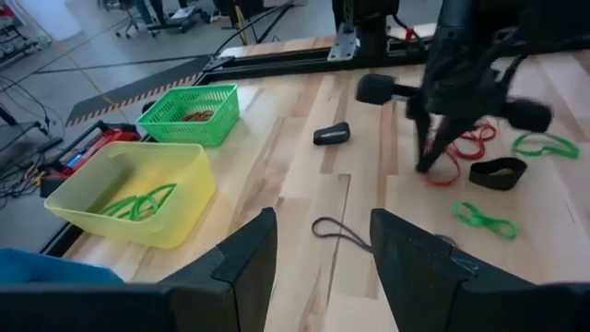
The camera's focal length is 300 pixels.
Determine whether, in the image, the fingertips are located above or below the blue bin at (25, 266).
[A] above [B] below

A

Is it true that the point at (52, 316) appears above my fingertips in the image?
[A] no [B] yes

A

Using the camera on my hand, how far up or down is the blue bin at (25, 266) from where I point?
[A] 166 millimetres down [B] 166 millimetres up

A

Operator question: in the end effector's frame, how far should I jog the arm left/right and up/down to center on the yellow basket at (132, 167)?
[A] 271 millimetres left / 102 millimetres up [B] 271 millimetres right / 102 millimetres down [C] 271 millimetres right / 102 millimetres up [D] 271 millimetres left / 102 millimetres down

D

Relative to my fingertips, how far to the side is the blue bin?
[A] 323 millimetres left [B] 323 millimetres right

A

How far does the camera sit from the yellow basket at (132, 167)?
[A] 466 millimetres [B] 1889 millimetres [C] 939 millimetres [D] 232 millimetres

A

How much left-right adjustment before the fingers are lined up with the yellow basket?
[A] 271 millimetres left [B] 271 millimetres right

A

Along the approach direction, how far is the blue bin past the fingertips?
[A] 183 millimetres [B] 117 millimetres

A

